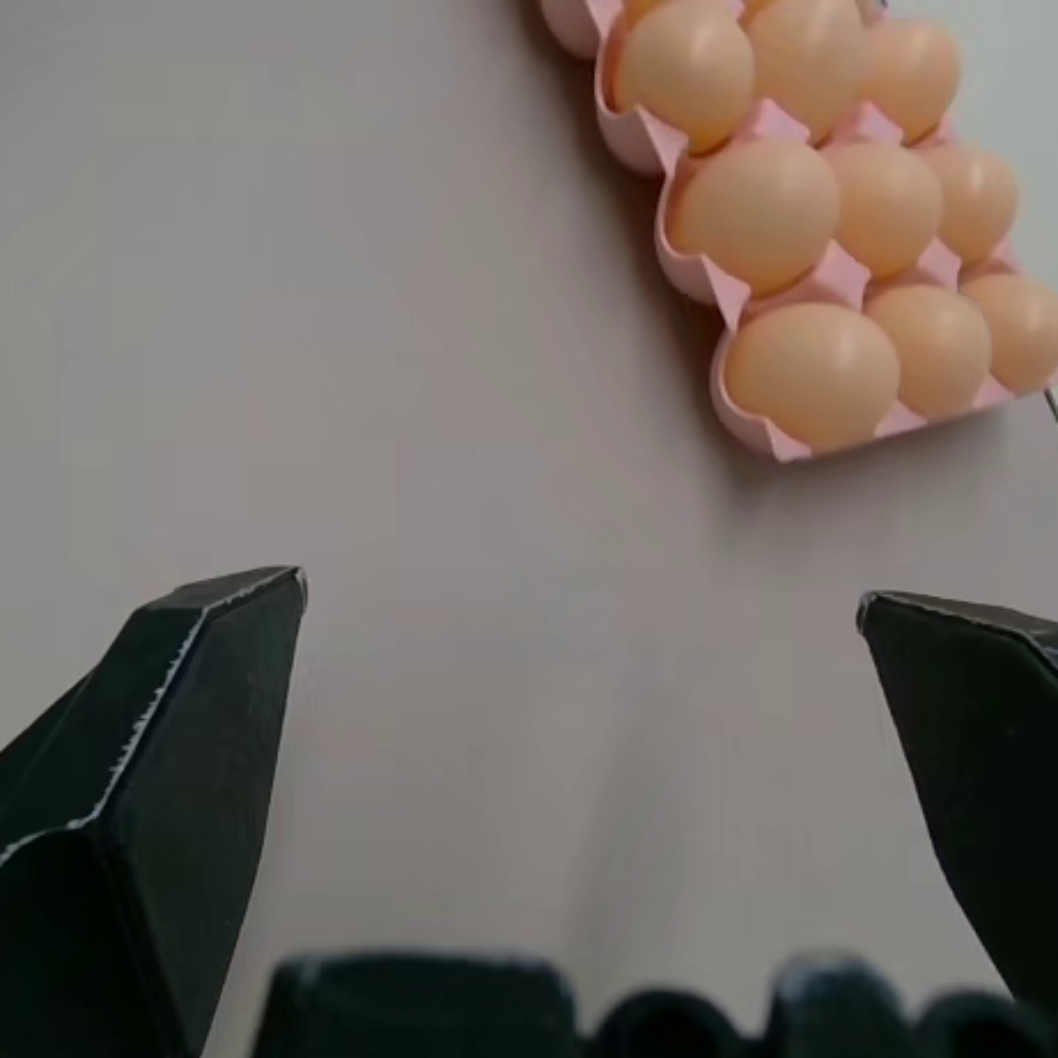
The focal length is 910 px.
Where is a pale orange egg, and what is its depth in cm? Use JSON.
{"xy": [937, 331], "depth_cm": 24.6}
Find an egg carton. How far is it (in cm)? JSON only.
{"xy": [641, 138], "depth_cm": 24.4}
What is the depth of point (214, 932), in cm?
7.1
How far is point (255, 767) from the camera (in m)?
0.085
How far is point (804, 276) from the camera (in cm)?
24.7
